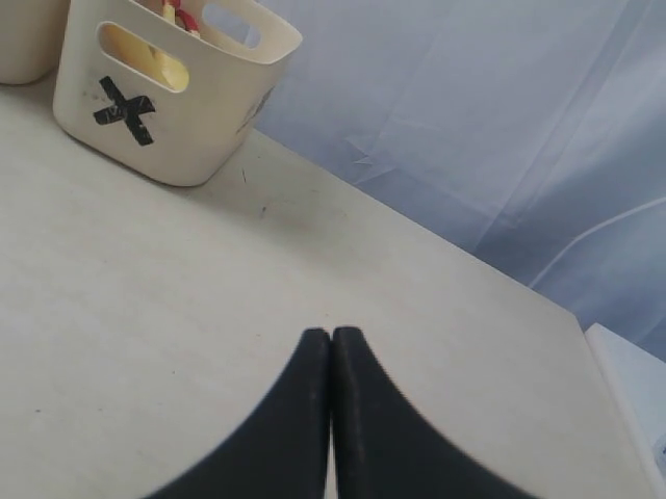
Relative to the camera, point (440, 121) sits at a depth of 75 cm.
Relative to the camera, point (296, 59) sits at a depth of 77 cm.
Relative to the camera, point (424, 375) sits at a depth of 44 cm.
